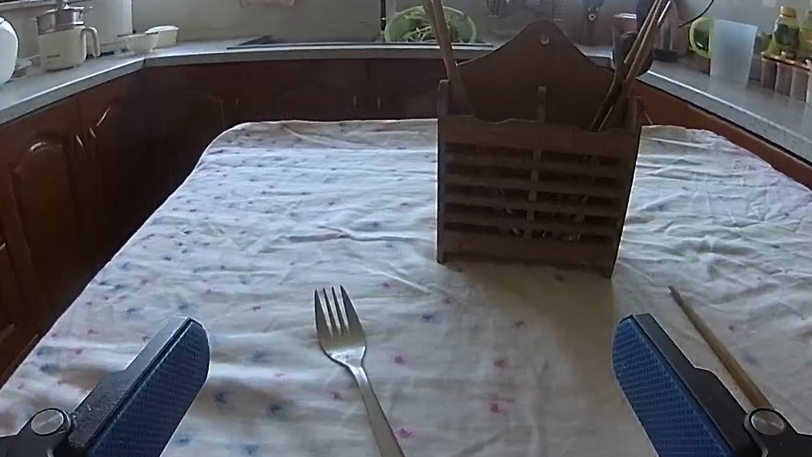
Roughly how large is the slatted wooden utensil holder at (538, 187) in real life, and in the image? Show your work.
Physical size ~ 19.0 cm
Edge pixels: (527, 262), (547, 22)
Apparent size = sqrt((547 - 527)**2 + (262 - 22)**2) = 241 px
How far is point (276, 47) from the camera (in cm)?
140.5
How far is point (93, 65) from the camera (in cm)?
124.6
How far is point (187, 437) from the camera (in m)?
0.21
